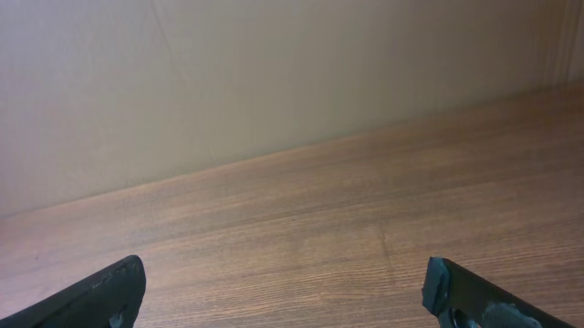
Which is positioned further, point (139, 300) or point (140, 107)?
point (140, 107)

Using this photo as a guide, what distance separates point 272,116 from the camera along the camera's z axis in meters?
0.605

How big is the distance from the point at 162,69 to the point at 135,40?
0.218 feet

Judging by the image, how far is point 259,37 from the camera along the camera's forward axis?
21.03 inches

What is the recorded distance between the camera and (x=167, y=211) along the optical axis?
0.530 metres

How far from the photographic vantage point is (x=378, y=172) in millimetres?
461

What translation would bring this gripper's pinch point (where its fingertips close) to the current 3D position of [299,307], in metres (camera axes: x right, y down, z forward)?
(0.011, 0.107, 0.194)

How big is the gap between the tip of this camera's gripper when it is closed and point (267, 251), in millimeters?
287

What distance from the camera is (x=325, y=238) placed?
0.364m

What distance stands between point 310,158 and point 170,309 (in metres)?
0.338

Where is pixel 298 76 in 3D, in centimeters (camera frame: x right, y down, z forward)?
(1.9, -16.7, 56.6)

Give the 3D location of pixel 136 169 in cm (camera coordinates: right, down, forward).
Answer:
(-34.7, 1.6, 67.0)

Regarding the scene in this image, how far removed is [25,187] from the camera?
0.696 m

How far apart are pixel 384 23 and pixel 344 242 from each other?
1.297ft

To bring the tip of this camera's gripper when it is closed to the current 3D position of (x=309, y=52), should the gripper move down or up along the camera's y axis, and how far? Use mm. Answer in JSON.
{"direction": "up", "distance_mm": 239}

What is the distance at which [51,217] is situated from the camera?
65.0cm

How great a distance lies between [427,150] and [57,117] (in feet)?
2.380

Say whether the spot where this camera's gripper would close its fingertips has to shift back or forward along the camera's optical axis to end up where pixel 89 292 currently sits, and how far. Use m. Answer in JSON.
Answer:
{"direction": "back", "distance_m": 0.026}

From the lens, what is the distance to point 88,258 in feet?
1.527

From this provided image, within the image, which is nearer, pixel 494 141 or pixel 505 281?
pixel 505 281

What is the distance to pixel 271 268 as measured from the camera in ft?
1.132

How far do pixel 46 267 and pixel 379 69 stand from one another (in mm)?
666

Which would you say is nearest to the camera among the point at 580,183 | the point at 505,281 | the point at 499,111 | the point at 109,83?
the point at 505,281

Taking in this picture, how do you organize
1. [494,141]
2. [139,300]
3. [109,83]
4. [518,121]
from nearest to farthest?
[139,300]
[494,141]
[518,121]
[109,83]

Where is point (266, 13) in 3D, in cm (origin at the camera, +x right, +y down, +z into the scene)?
(-3.9, -26.2, 51.4)

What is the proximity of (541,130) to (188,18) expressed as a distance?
23.69 inches

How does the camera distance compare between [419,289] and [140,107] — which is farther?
[140,107]
